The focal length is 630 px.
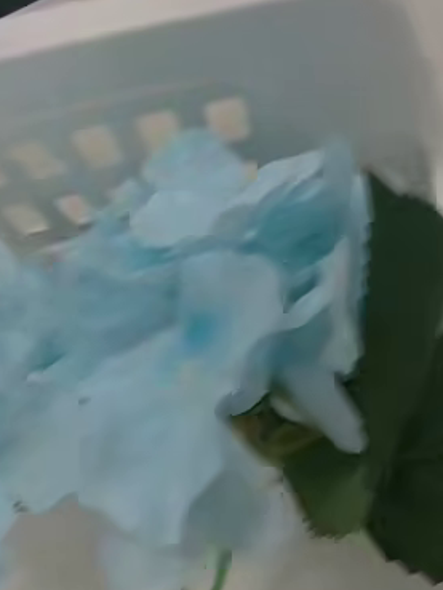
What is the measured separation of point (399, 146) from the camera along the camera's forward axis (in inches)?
10.12

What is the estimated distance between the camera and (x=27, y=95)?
0.744 ft

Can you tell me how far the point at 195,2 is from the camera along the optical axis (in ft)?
0.670

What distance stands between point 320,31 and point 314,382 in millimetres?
115

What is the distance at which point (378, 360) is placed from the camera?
0.605ft

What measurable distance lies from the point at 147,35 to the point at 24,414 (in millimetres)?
124

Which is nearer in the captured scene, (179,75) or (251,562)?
(179,75)

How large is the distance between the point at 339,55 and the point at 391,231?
0.065 metres

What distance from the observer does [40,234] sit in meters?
0.299

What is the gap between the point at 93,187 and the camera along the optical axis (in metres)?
0.273

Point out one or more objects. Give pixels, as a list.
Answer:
- hydrangea [146, 397]

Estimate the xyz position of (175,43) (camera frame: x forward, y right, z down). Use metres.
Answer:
(0.211, -0.014, -0.080)

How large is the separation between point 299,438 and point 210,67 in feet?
0.416

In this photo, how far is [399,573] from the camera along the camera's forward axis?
245mm

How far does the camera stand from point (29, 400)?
19.0 centimetres

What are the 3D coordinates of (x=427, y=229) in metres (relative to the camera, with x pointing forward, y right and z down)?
(0.194, 0.064, -0.020)

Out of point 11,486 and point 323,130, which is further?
point 323,130
